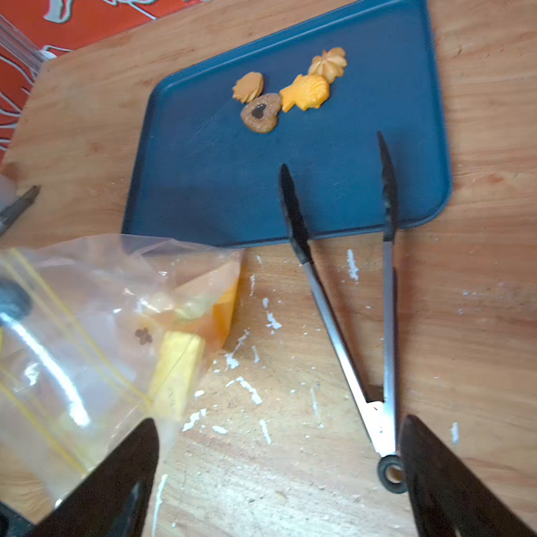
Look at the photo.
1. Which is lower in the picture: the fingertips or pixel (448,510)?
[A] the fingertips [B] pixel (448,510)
[B] pixel (448,510)
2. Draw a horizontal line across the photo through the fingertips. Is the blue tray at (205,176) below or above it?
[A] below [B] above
[B] above
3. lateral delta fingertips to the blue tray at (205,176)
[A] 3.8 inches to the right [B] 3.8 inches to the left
[B] 3.8 inches to the left
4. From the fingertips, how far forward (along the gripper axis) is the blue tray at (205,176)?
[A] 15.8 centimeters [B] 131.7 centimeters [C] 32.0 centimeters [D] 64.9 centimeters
[C] 32.0 centimeters
